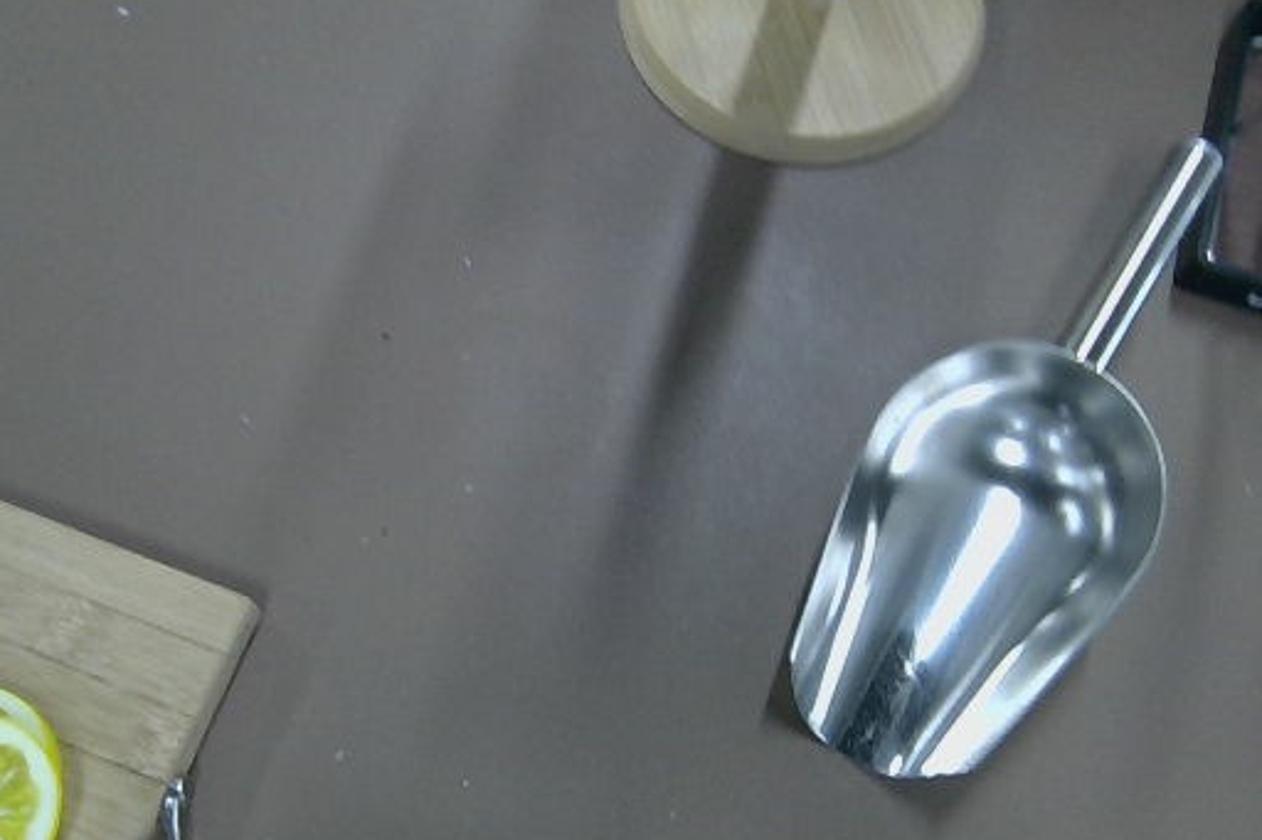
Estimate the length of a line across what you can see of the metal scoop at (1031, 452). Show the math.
Physical size: about 24.2 cm
Edge pixels: (873, 769), (1186, 143)
Size in pixels = sqrt((1186 - 873)^2 + (769 - 143)^2) = 700 px
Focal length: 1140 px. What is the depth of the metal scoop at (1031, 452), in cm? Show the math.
Distance from the camera = focal length * physical size / size in pixels = 1140 * 24.2 / 700 = 39.4 cm
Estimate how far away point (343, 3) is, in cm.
46.8
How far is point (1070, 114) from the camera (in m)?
0.459
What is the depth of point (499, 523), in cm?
40.4
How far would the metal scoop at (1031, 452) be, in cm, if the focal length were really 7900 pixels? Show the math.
Distance from the camera = focal length * physical size / size in pixels = 7900 * 24.2 / 700 = 273.1 cm
